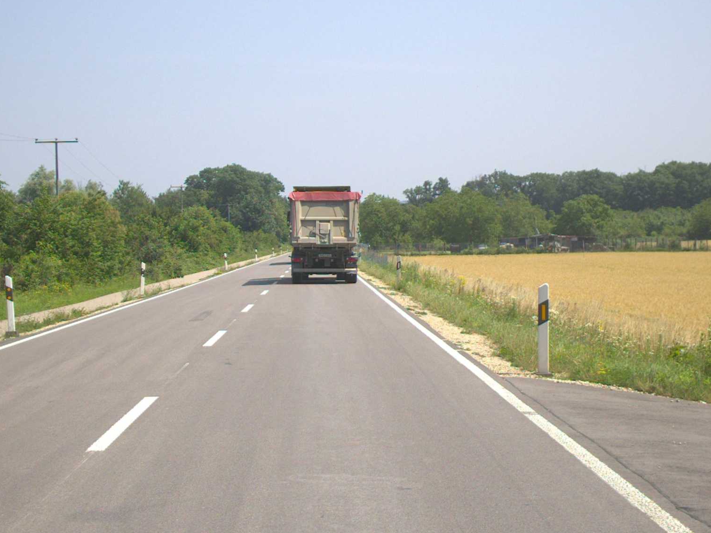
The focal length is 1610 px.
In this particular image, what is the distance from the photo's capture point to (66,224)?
67.7 meters

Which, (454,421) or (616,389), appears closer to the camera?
(454,421)

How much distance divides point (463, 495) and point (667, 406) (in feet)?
20.4

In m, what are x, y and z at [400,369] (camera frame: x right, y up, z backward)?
(0.53, -1.21, -19.17)

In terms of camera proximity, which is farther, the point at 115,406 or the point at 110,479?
the point at 115,406

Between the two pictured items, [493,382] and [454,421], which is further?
[493,382]

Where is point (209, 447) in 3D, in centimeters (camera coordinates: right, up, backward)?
(-108, -133, -1188)

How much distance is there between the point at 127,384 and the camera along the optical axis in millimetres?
17324

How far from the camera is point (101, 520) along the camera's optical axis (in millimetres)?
8771

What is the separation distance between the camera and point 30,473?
10.7 m

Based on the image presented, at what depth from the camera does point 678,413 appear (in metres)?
14.7

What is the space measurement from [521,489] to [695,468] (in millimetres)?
1623

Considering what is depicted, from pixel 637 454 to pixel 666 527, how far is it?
2967mm

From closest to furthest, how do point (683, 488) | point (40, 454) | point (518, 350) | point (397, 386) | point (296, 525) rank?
point (296, 525), point (683, 488), point (40, 454), point (397, 386), point (518, 350)

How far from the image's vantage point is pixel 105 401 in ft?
50.6

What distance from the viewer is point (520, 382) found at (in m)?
17.4

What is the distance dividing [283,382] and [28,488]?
746 cm

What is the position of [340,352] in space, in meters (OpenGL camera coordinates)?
(-0.20, -1.16, -21.84)

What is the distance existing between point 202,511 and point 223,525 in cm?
48

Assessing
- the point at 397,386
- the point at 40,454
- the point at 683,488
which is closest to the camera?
the point at 683,488

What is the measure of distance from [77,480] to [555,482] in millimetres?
3042

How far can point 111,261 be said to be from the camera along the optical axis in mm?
66909

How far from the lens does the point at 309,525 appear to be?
342 inches
